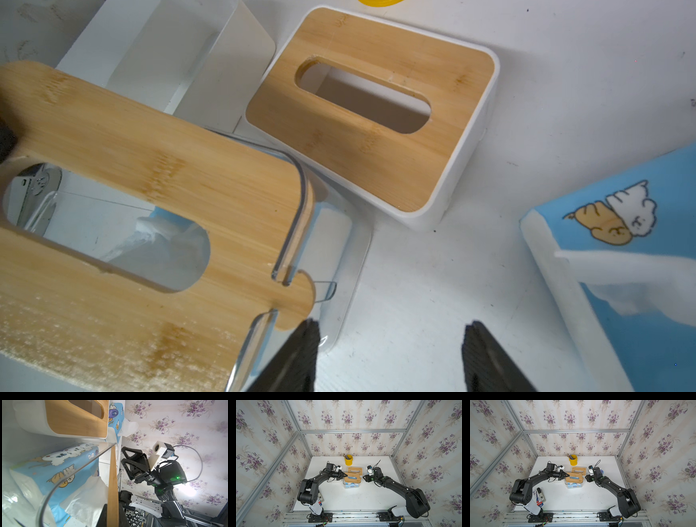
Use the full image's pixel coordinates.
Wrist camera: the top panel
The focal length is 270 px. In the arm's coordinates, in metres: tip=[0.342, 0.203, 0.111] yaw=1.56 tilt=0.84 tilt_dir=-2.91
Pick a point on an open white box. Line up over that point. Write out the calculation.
Open white box: at (187, 48)
Going straight down, the gripper lands at: (424, 310)
Gap right in the image ≈ -0.291 m
Gap up in the image ≈ 0.283 m
Image right, in the arm's axes = (cos(yaw), sin(yaw)) = (cos(1.56), sin(1.56)) = (0.011, 1.000)
Image up, in the arm's axes = (-sin(yaw), cos(yaw)) = (-1.000, 0.011)
Move = gap right × image right + gap up × image up = -0.291 × (0.011, 1.000) + 0.283 × (-1.000, 0.011) = (-0.286, -0.288) m
Target = tip + move = (0.342, 0.203) + (-0.286, -0.288) = (0.056, -0.085) m
Distance to move = √((-0.286)² + (-0.288)²) = 0.406 m
Lined up before the move (within 0.02 m)? 0.406 ≥ 0.02, so no
